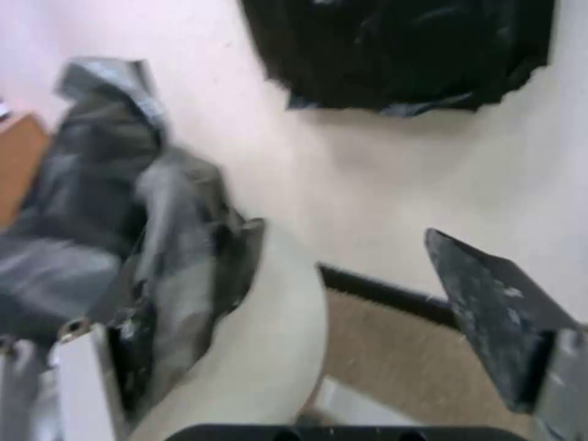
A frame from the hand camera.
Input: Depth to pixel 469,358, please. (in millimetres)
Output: The camera is 573 mm from pixel 469,358.
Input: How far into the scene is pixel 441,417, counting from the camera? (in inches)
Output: Looks like 21.3 in.
